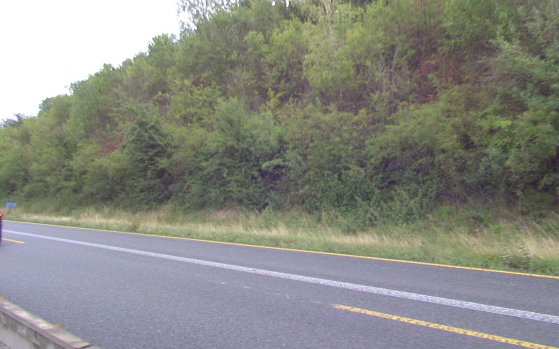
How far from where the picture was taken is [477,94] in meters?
12.9

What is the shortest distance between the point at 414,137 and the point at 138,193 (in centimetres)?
1662

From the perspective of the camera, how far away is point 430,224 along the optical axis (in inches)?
470

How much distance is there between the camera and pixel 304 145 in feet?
53.7

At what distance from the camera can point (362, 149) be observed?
15.2 m

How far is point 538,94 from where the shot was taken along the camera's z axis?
11.5m

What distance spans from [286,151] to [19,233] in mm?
10202

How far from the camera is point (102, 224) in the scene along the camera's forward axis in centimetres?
2120

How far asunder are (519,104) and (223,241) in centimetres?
1033

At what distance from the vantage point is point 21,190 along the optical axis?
1569 inches

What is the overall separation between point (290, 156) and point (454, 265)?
9592 millimetres

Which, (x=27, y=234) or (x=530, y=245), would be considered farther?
(x=27, y=234)

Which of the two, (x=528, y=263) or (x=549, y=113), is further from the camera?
(x=549, y=113)

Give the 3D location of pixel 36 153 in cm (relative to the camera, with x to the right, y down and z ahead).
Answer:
(-2448, -203, 4442)

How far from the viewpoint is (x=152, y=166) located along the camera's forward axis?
23.7 metres

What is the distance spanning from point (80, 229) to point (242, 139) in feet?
30.6

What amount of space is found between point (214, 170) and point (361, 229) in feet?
27.1

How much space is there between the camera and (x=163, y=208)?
23.3m

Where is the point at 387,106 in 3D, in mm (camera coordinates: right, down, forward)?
(3864, -2366, 15306)

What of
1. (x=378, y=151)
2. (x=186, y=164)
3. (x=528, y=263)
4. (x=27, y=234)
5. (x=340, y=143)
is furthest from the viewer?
(x=186, y=164)

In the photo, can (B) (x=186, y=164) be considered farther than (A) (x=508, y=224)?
Yes

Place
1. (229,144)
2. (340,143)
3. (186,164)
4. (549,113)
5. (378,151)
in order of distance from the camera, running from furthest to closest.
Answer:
(186,164)
(229,144)
(340,143)
(378,151)
(549,113)

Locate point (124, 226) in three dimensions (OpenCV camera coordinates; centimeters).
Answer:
(-712, 232, 2001)
